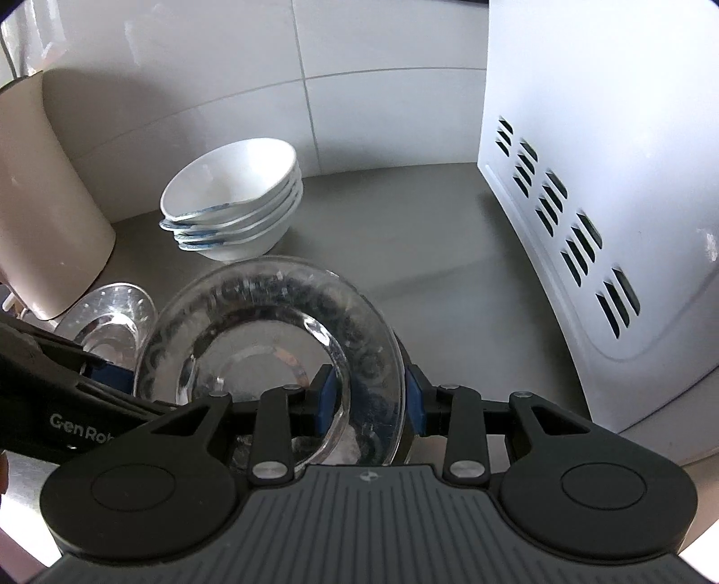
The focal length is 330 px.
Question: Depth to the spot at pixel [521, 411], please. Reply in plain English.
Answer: The camera is 7.7 cm from the spot at pixel [521, 411].

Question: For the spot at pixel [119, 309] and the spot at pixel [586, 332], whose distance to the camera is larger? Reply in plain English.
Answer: The spot at pixel [119, 309] is further.

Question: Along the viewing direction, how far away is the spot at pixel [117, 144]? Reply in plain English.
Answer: 25.6 cm or so.

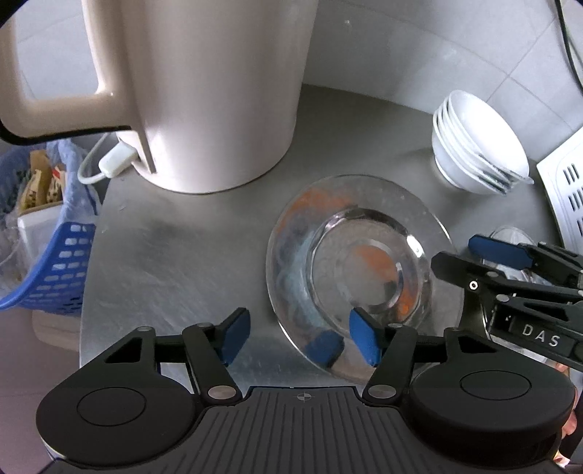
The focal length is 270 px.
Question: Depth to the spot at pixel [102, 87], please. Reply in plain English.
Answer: The camera is 9.3 cm from the spot at pixel [102, 87].

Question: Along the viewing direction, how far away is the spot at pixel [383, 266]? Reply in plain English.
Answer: 19.3 cm or so.

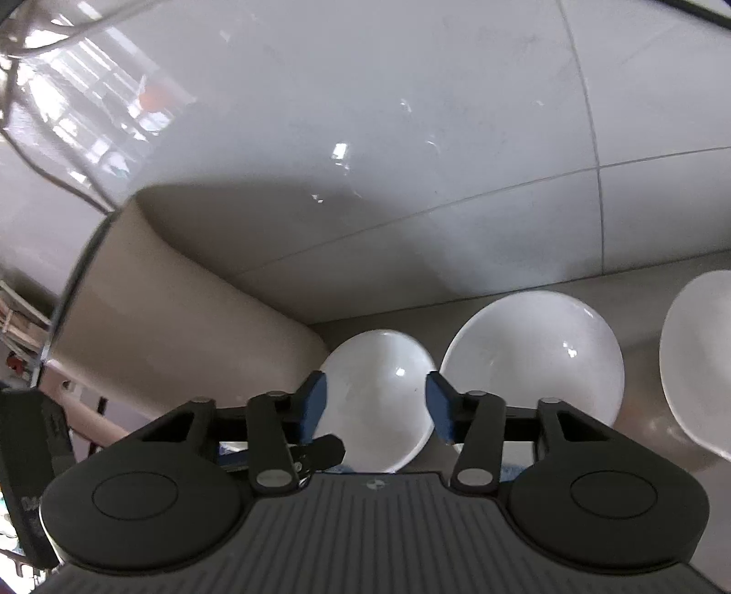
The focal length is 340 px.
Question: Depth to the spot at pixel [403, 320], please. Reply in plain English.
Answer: The camera is 30.2 cm from the spot at pixel [403, 320].

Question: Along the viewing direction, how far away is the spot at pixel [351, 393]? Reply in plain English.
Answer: 27.8 cm or so.

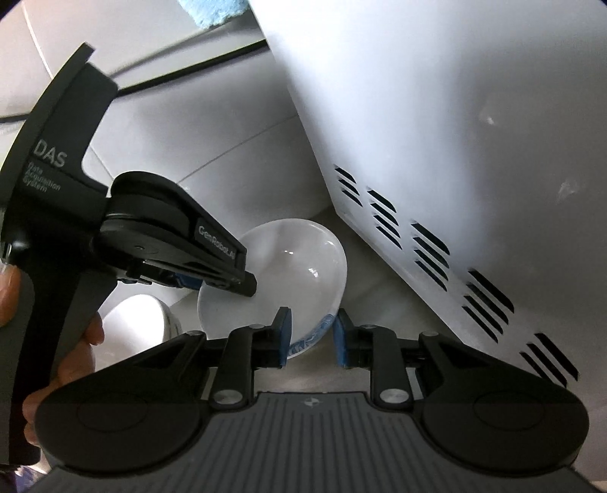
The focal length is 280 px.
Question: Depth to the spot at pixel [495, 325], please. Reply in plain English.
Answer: The camera is 11.6 cm from the spot at pixel [495, 325].

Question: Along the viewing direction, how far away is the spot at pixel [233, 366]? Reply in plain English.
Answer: 7.2 cm or so.

